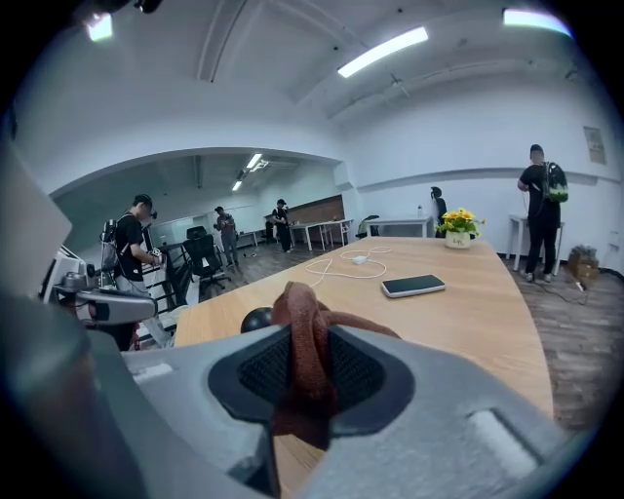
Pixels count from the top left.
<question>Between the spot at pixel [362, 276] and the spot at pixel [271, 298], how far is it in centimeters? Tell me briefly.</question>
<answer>Straight line: 29.9 cm.</answer>
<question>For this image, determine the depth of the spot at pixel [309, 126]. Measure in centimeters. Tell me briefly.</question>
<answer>That's 239.8 cm.</answer>
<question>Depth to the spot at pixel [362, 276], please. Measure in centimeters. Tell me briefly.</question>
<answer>47.2 cm from the camera.</answer>
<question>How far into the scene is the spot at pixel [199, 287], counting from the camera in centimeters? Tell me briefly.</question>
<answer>Estimated at 237.8 cm.</answer>
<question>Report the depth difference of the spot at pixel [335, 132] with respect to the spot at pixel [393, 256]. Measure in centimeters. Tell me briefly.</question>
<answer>Depth difference is 226.8 cm.</answer>
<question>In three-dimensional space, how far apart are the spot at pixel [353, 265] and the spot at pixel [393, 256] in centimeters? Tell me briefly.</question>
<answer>I'd say 18.8 cm.</answer>
